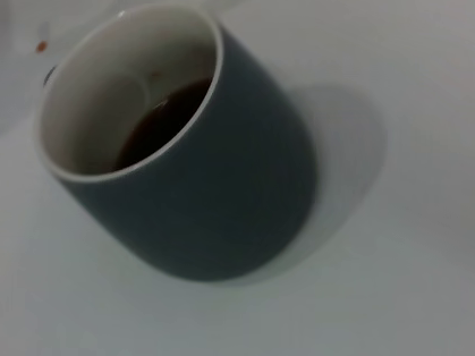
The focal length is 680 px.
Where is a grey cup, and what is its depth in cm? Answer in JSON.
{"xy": [185, 157], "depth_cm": 22.8}
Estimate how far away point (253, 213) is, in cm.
26.4
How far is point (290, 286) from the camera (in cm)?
28.2
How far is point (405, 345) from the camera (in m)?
0.25
